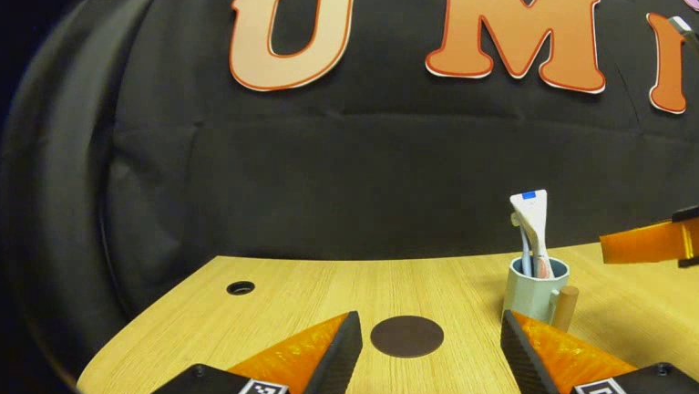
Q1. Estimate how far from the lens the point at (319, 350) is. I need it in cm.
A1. I'd say 11.0 cm.

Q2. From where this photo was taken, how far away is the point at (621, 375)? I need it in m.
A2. Estimated at 0.044 m.

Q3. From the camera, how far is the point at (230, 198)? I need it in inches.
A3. Roughly 24.3 in from the viewpoint.

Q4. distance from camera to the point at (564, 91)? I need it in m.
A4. 0.441 m.

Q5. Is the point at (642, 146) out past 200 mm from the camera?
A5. Yep.

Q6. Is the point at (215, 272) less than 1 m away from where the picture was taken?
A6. Yep.

